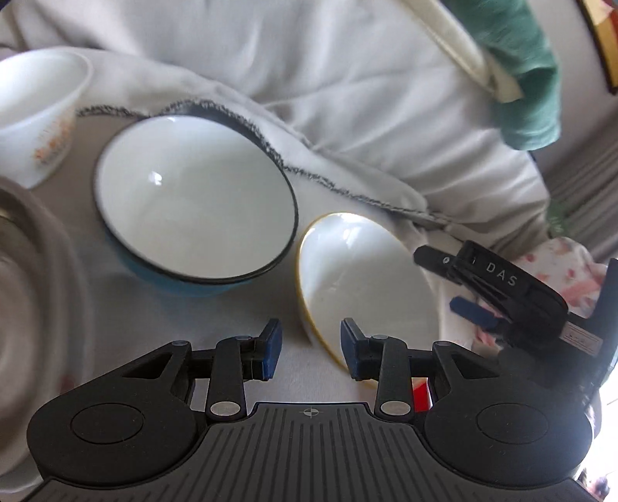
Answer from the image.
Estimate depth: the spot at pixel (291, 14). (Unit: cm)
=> about 26.1 centimetres
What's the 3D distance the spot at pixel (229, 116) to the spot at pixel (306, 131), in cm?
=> about 15.6 centimetres
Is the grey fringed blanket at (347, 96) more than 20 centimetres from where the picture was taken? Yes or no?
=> yes
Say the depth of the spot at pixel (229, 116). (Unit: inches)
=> about 11.1 inches
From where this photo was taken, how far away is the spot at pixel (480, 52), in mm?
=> about 290 millimetres
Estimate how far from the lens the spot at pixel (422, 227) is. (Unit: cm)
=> about 47.3 centimetres
